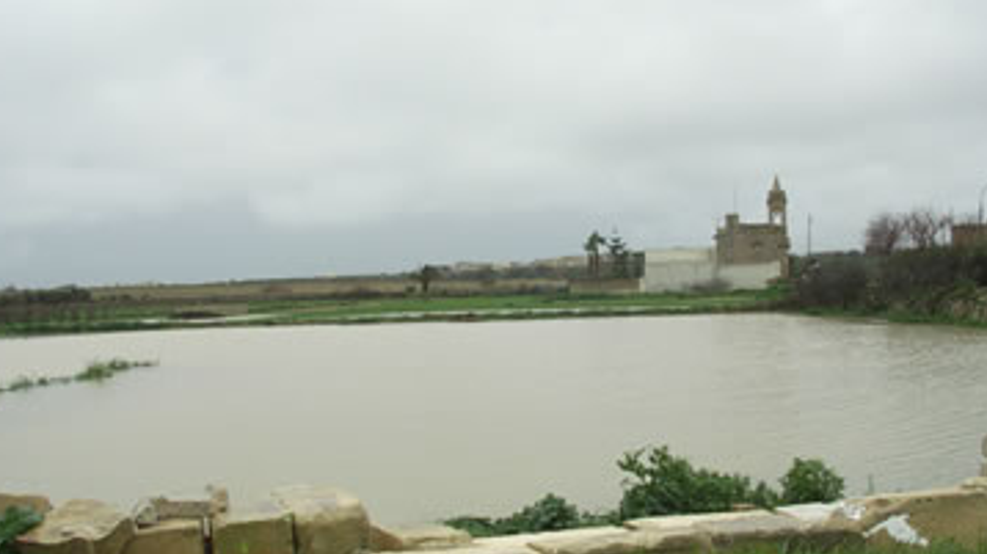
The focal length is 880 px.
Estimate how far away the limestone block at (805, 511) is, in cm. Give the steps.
Edges: (776, 511), (841, 506)
True span ≈ 38.2 cm
Apparent span = √((841 - 776)² + (511 - 506)²) = 65 px
Distance = focal length · true span / apparent span = 880 · 38.2 / 65 = 517.2 cm
